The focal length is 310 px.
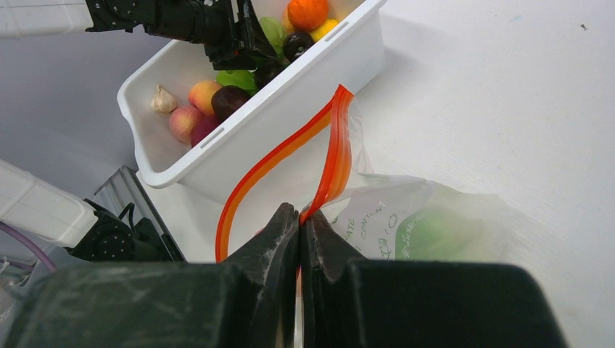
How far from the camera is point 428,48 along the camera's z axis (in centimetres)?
51.2

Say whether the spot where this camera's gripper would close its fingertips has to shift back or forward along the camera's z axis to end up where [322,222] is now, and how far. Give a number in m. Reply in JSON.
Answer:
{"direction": "back", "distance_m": 0.029}

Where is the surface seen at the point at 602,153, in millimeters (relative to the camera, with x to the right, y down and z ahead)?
(330, -21, 344)

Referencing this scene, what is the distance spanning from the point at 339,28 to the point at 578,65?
31.3 centimetres

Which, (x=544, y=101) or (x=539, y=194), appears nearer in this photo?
(x=539, y=194)

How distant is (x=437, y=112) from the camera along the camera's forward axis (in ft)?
1.480

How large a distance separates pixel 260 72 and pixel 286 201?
251 mm

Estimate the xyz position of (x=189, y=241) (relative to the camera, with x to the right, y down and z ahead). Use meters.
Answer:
(-0.193, 0.115, 0.520)

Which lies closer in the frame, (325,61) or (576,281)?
(576,281)

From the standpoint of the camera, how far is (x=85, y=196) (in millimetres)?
704

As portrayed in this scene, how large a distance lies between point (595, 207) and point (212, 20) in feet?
1.731

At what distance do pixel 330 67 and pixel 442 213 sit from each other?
241 mm

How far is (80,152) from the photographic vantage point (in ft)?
2.163

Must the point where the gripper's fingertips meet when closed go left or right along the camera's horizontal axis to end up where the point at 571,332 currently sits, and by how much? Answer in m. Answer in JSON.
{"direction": "right", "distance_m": 0.248}

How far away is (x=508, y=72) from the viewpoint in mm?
435

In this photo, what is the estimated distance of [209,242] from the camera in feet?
1.648

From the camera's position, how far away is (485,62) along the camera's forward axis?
45.7cm

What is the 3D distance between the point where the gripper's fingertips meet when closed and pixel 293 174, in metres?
0.352

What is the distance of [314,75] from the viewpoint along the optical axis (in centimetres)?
42.3

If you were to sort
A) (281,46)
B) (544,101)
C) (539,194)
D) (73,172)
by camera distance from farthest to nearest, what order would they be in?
(73,172)
(281,46)
(544,101)
(539,194)

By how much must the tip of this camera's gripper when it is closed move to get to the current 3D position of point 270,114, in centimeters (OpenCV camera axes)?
(-4.4, -9.7, 27.3)

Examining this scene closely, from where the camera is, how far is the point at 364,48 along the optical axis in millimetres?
454

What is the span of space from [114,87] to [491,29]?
699mm

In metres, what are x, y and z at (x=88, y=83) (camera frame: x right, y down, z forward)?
(-0.425, -0.174, 0.606)

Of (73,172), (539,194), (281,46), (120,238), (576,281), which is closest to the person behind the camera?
(576,281)

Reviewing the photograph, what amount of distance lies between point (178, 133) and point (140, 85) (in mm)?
107

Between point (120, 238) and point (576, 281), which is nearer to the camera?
point (576, 281)
